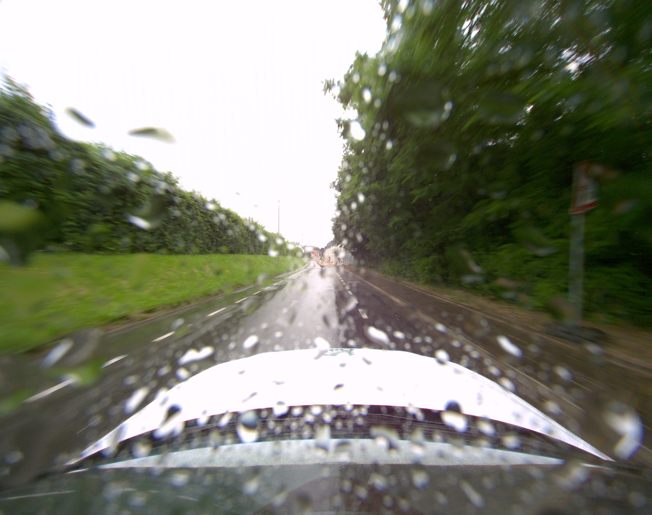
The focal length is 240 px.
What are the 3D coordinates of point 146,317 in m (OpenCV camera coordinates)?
(-4.72, 1.54, 6.24)

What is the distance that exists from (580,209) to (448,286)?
6423mm

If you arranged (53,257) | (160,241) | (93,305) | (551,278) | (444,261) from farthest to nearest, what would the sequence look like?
(160,241) → (444,261) → (53,257) → (93,305) → (551,278)

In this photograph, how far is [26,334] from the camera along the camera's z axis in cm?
400

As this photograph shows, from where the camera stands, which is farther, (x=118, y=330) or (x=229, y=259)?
(x=229, y=259)

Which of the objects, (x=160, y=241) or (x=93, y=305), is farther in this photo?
(x=160, y=241)

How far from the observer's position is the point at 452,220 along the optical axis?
813cm

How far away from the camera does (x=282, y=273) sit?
24885 millimetres

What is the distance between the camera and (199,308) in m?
9.00

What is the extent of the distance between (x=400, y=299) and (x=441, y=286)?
10.7 ft

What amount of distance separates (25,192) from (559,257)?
13.5 meters

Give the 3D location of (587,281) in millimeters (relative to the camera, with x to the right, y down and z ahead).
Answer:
(5321, 513, 5052)

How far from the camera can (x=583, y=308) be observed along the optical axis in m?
5.39

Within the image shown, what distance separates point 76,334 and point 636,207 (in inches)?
364

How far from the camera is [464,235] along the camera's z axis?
763cm

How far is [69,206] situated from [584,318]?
14.1 meters

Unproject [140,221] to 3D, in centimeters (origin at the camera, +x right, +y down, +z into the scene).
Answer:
(-820, -148, 1052)

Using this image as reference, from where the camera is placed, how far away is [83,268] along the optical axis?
269 inches

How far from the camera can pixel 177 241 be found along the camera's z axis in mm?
13314

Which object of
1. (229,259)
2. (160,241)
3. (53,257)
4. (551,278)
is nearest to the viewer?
(551,278)

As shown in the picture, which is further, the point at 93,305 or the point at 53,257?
the point at 53,257

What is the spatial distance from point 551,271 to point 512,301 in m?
1.70

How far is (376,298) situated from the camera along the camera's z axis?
917 centimetres
